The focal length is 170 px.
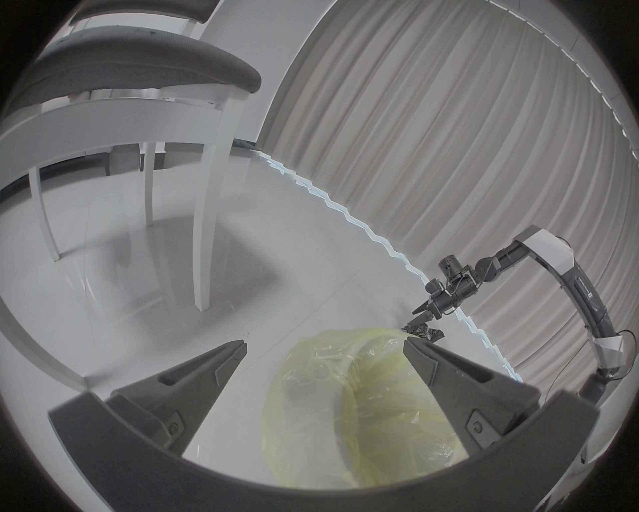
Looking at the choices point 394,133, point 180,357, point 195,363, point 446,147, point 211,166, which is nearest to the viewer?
point 195,363

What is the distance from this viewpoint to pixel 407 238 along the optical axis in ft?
3.85

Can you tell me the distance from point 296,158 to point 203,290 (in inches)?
60.91

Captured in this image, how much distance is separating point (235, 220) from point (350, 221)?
2.935ft

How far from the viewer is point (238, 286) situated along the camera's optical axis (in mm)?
447

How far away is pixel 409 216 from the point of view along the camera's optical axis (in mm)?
1163

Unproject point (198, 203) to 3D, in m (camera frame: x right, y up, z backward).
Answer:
(-0.169, 0.075, -0.205)

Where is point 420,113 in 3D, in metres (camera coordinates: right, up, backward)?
(0.695, 0.994, -0.867)

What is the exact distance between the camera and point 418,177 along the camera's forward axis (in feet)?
3.35

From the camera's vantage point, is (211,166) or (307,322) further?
(307,322)

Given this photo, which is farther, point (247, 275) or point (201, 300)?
point (247, 275)

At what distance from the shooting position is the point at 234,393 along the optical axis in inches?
10.14

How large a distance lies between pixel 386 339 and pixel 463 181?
127.6 centimetres

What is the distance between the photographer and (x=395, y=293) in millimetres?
828

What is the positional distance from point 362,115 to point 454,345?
1694 mm

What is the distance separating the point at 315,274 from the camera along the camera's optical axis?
0.65 metres

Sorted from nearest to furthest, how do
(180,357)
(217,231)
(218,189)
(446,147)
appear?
1. (218,189)
2. (180,357)
3. (217,231)
4. (446,147)

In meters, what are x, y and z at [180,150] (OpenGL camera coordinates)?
(-1.036, 0.796, -0.928)

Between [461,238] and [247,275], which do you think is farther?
[461,238]

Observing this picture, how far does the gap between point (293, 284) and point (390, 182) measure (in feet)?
3.52

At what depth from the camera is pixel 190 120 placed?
4.53 inches

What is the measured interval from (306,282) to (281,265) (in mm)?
107

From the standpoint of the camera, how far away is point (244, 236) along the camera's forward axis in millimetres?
611
